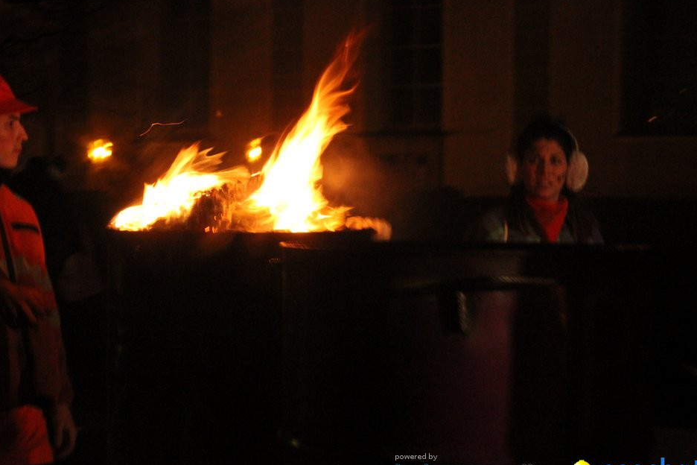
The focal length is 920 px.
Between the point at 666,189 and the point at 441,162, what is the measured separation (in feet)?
9.56

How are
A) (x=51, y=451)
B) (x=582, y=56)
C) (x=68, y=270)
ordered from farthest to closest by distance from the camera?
(x=582, y=56) → (x=68, y=270) → (x=51, y=451)

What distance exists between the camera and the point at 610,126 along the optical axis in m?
11.9

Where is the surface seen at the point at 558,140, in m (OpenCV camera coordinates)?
(0.95, -0.41, 4.13)

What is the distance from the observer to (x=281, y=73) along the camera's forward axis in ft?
42.2

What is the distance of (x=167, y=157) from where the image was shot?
13.0 meters

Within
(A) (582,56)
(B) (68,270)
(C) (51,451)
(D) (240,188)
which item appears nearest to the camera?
(C) (51,451)

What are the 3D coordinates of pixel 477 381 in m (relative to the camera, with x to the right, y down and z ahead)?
(0.36, 0.41, 2.55)

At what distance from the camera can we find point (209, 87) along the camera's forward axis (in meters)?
13.2

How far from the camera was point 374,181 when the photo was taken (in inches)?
479

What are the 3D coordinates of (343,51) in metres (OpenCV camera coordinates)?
(-0.06, -2.43, 12.29)

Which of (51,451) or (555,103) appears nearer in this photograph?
(51,451)

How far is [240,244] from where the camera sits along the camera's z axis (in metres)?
3.40

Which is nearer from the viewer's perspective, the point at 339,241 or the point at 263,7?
the point at 339,241

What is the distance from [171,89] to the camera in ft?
44.1

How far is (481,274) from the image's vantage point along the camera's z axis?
2.56 meters

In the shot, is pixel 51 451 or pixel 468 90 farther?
pixel 468 90

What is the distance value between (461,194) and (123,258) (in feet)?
29.2

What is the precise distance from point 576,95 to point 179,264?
372 inches

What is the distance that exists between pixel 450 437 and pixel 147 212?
2054mm

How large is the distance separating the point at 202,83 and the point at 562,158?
9.94 metres

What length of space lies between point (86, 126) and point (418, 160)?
4869mm

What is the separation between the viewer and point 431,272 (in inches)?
102
